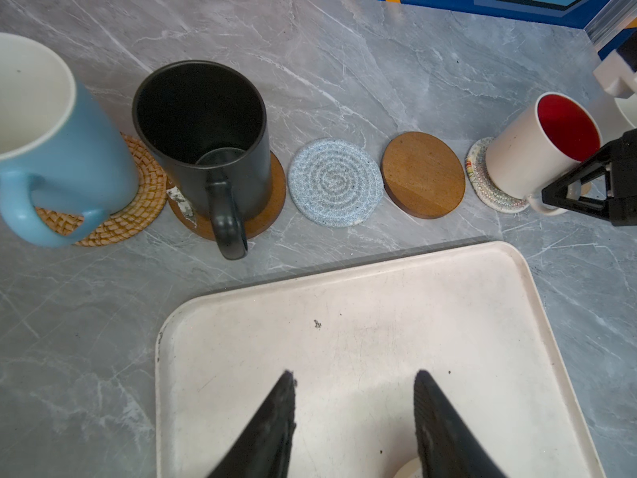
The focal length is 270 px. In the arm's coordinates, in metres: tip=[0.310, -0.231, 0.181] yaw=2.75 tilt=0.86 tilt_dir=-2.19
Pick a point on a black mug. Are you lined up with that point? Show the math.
Black mug: at (199, 115)
Where the gripper would land if lowered vertically: (307, 361)
Error right in the picture ≈ -0.106 m
Error up in the picture ≈ 0.180 m
Picture right, in the arm's axes = (cos(yaw), sin(yaw)) = (cos(2.75), sin(2.75)) = (-0.924, 0.382)
Picture up, in the arm's axes = (-sin(yaw), cos(yaw)) = (-0.382, -0.924)
Move = error right × picture right + error up × picture up = -0.106 × (-0.924, 0.382) + 0.180 × (-0.382, -0.924) = (0.029, -0.207) m
Target = tip + move = (0.310, -0.231) + (0.029, -0.207) = (0.339, -0.438) m
Distance to move = √(0.029² + (-0.207)²) = 0.209 m
Lined up (within 0.02 m)? 0.209 ≥ 0.02, so no
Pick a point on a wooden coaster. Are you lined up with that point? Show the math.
Wooden coaster: at (422, 170)
Where the gripper would land if lowered vertically: (307, 361)
Error right in the picture ≈ 0.126 m
Error up in the picture ≈ 0.198 m
Picture right, in the arm's axes = (cos(yaw), sin(yaw)) = (cos(2.75), sin(2.75)) = (-0.924, 0.382)
Picture up, in the arm's axes = (-sin(yaw), cos(yaw)) = (-0.382, -0.924)
Move = error right × picture right + error up × picture up = 0.126 × (-0.924, 0.382) + 0.198 × (-0.382, -0.924) = (-0.192, -0.135) m
Target = tip + move = (0.310, -0.231) + (-0.192, -0.135) = (0.118, -0.366) m
Distance to move = √((-0.192)² + (-0.135)²) = 0.235 m
Lined up (within 0.02 m)? 0.235 ≥ 0.02, so no
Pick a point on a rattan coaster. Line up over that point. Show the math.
Rattan coaster: at (125, 223)
Where the gripper would land if lowered vertically: (307, 361)
Error right in the picture ≈ -0.168 m
Error up in the picture ≈ 0.109 m
Picture right, in the arm's axes = (cos(yaw), sin(yaw)) = (cos(2.75), sin(2.75)) = (-0.924, 0.382)
Picture up, in the arm's axes = (-sin(yaw), cos(yaw)) = (-0.382, -0.924)
Move = error right × picture right + error up × picture up = -0.168 × (-0.924, 0.382) + 0.109 × (-0.382, -0.924) = (0.114, -0.165) m
Target = tip + move = (0.310, -0.231) + (0.114, -0.165) = (0.424, -0.396) m
Distance to move = √(0.114² + (-0.165)²) = 0.201 m
Lined up before moving (within 0.02 m)? 0.201 ≥ 0.02, so no
